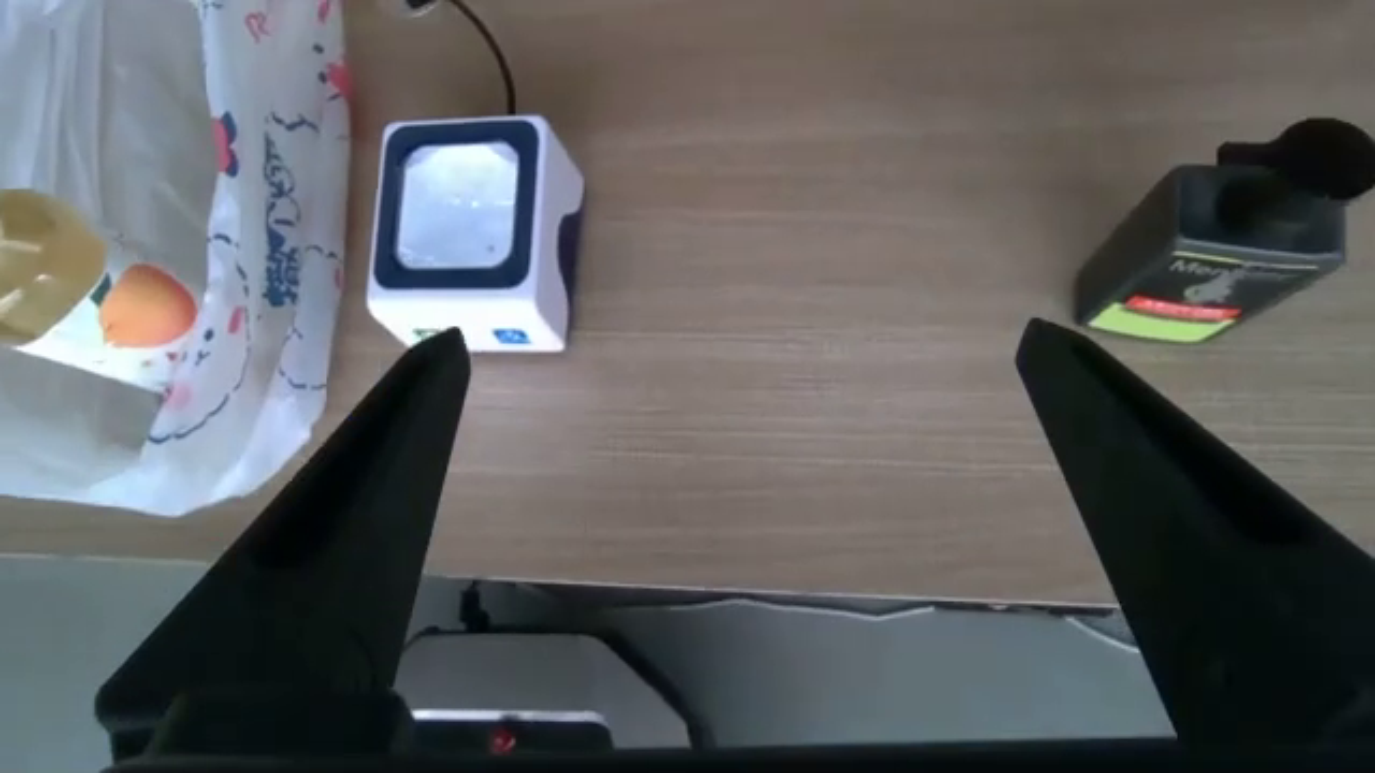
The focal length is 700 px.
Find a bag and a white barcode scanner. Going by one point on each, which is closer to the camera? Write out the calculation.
Bag: pixel (175, 99), depth ≈ 44.8 cm
White barcode scanner: pixel (480, 190), depth ≈ 35.7 cm
Compare the depths: 35.7 < 44.8
Closer: white barcode scanner
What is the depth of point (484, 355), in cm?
39.4
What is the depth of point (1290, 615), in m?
0.07
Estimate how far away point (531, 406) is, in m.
0.38
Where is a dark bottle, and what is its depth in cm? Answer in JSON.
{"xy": [1229, 237], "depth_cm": 25.2}
